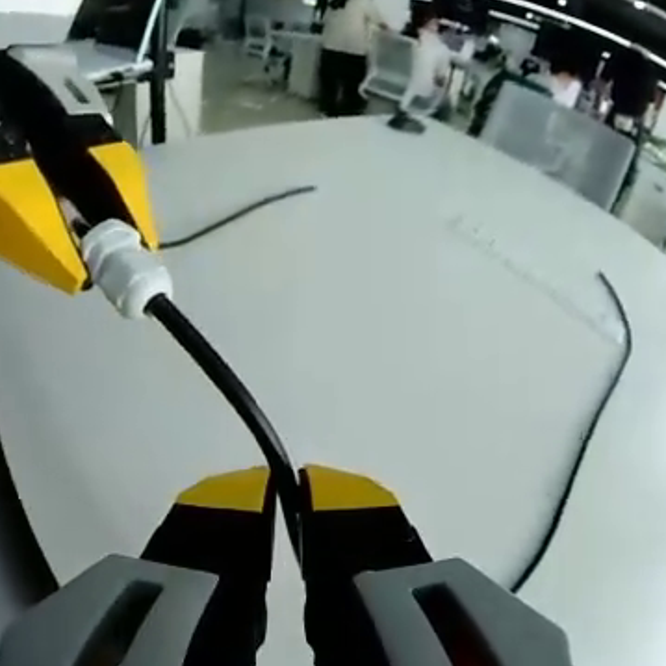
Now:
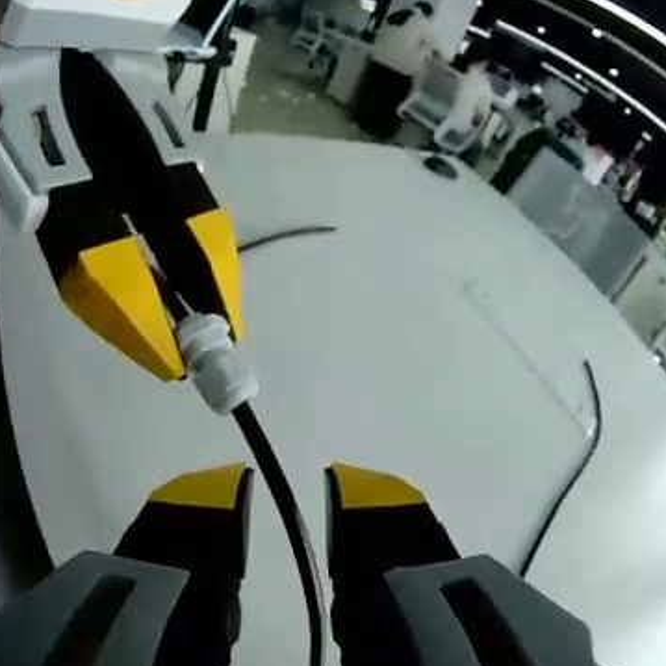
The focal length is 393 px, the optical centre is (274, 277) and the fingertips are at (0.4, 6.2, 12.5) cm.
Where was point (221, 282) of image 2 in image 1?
[128, 200]
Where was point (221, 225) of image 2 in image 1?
[126, 154]
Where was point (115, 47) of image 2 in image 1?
[24, 42]
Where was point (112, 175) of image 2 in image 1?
[21, 126]
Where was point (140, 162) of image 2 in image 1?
[46, 115]
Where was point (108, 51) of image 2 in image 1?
[18, 46]
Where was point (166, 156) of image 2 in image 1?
[70, 109]
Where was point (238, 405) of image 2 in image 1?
[151, 299]
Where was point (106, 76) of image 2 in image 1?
[18, 65]
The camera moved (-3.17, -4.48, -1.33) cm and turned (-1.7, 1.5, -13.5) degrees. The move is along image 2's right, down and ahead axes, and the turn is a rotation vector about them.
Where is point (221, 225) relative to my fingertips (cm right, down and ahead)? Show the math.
In image 1: (126, 154)
Lens distortion: too large to triangulate
Depth ≈ 14.3 cm
Right of the camera = (x - centre x) × depth / focal length = (221 - 274) × 14.3 / 393 = -1.9 cm
Down from the camera = (y - centre y) × depth / focal length = (225 - 277) × 14.3 / 393 = -1.9 cm
From the fingertips = (right, down, depth) - fingertips = (-1.9, -1.9, 14.3) - (0.4, 6.2, 12.5) = (-2.3, -8.1, 1.8) cm
Between the fingers? no
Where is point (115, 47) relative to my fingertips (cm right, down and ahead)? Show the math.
In image 1: (24, 42)
Lens distortion: too large to triangulate
Depth ≈ 13.5 cm
Right of the camera ≈ -6.7 cm
Down from the camera ≈ -9.7 cm
From the fingertips = (right, down, depth) - fingertips = (-6.7, -9.7, 13.5) - (0.4, 6.2, 12.5) = (-7.1, -15.9, 1.0) cm
Between the fingers? no
